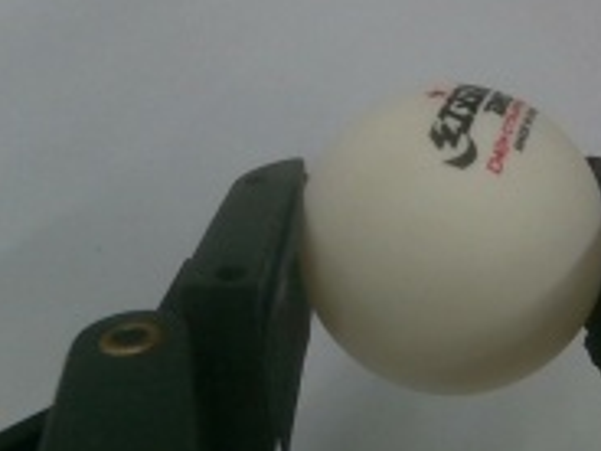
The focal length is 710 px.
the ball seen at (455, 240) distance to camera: 6.7cm
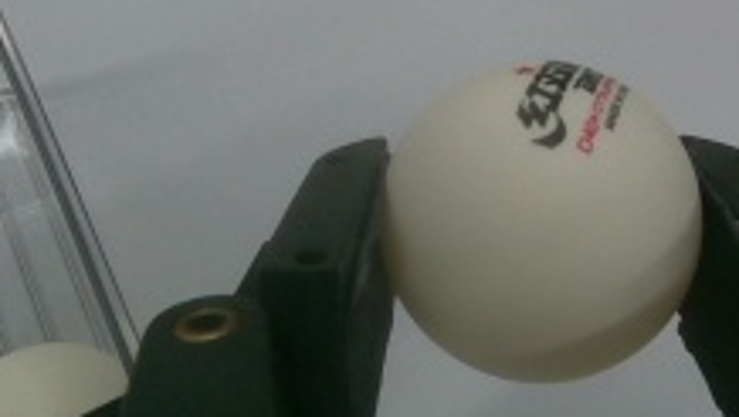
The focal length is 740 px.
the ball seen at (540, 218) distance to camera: 6.7cm
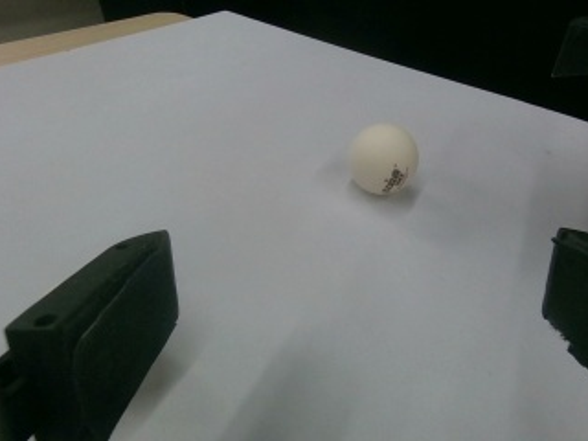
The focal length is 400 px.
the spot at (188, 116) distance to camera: 28.2cm
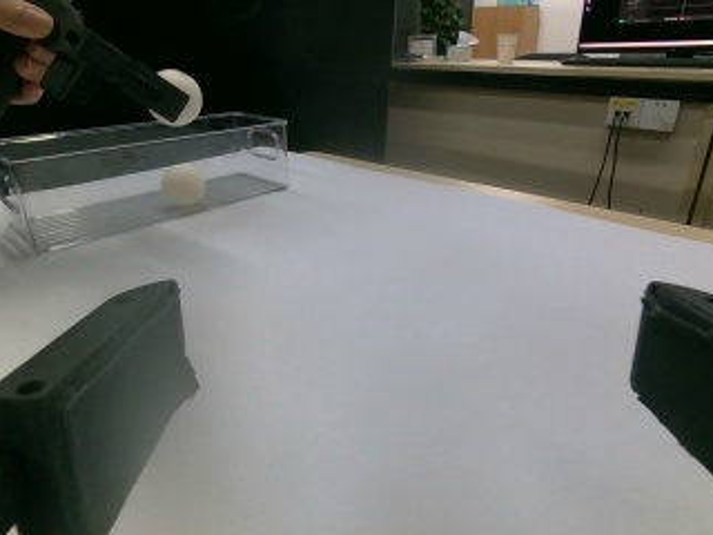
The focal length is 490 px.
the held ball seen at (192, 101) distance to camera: 35.0cm
